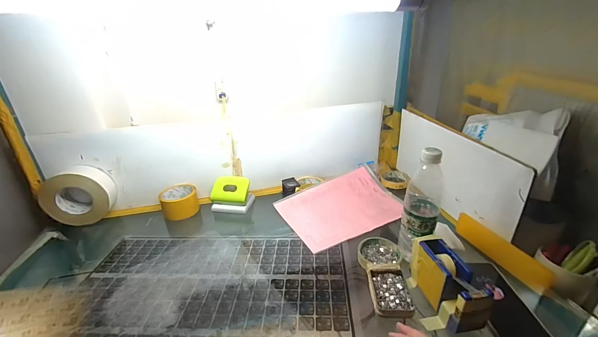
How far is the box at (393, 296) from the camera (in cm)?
46.9
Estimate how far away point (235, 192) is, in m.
0.717
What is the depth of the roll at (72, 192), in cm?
68.5
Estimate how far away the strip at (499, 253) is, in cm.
53.7
